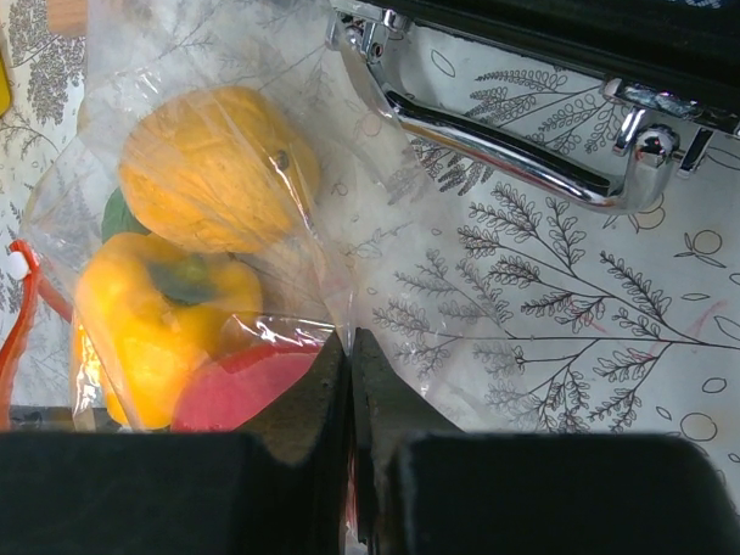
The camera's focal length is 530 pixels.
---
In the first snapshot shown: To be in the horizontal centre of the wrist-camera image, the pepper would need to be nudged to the right.
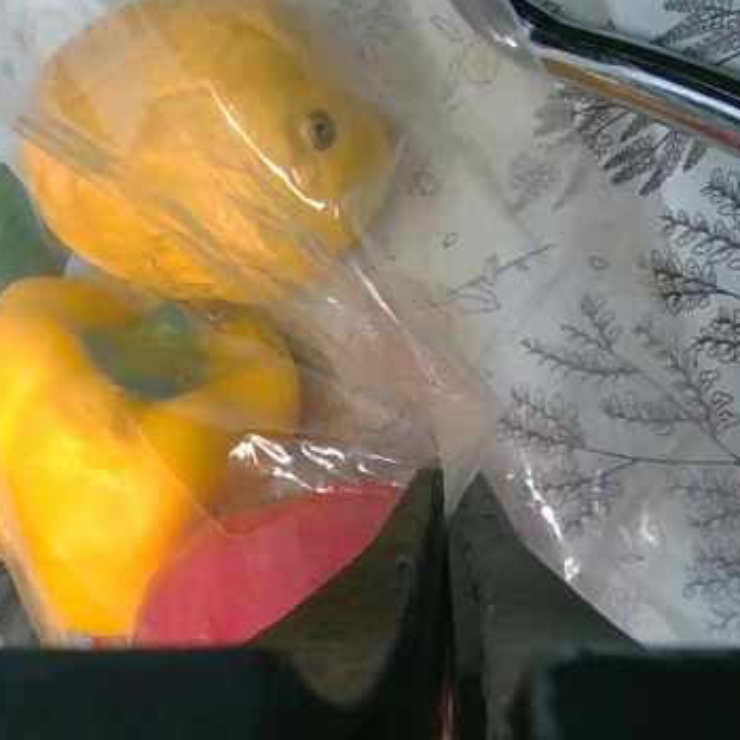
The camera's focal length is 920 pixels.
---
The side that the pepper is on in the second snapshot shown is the left.
